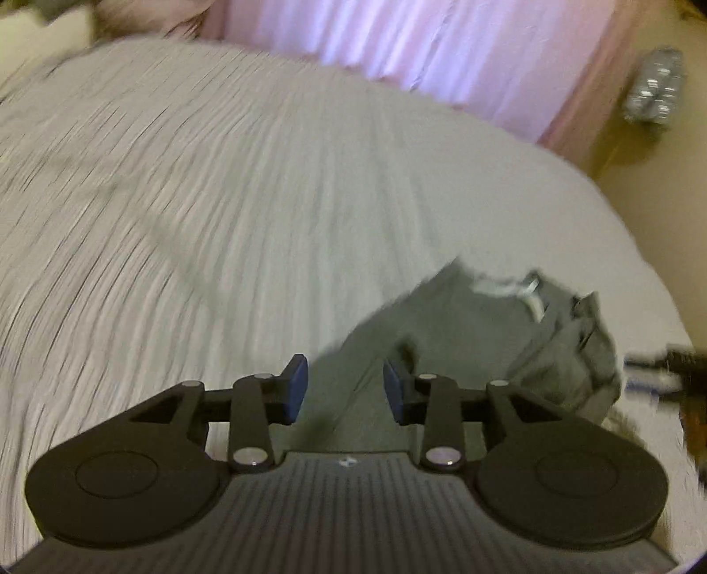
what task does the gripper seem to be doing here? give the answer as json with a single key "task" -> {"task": "handling a piece of clothing on a bed, possibly to fold it or pick it up"}
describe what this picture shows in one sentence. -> a black two-fingered gripper is held over a grey-green garment lying on a bed with a pale striped cover, with a bright curtain in the background.
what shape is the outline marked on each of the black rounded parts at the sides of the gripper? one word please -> oval
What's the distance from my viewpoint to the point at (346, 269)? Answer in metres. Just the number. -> 0.300
